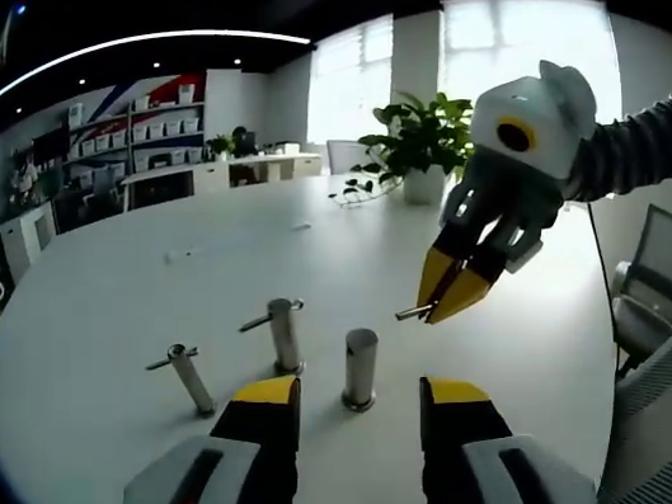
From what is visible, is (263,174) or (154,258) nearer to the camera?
(154,258)

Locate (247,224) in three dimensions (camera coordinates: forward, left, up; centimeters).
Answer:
(57.3, 19.7, 6.2)

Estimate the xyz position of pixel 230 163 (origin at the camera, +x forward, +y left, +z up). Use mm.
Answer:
(2710, 1174, 984)

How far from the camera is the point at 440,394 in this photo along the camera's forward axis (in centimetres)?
8.5

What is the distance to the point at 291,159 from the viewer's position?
3.268 metres

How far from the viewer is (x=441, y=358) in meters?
0.218

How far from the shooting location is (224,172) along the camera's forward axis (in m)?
2.615

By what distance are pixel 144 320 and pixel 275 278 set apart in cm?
18.2

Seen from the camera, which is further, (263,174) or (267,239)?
(263,174)

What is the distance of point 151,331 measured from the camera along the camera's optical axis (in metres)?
0.234

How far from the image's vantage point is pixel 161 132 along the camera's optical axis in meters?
3.805

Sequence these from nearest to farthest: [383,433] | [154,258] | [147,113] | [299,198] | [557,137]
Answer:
[557,137]
[383,433]
[154,258]
[299,198]
[147,113]

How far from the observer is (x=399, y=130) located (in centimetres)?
76.8

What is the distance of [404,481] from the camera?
0.115m

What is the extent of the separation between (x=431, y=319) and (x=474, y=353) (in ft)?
0.330

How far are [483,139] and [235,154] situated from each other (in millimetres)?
3753

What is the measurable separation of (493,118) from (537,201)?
0.065 meters
